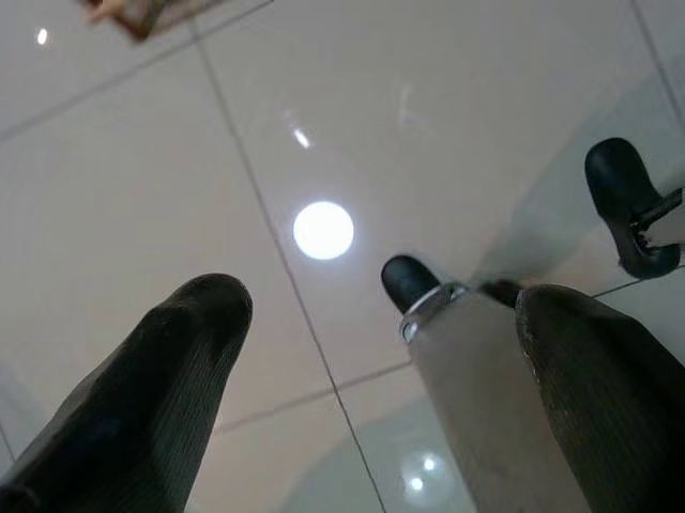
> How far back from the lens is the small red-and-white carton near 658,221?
no small red-and-white carton in view
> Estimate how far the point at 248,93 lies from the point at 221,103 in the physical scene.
4.6 cm
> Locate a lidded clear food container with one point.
no lidded clear food container in this image
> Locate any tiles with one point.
323,229
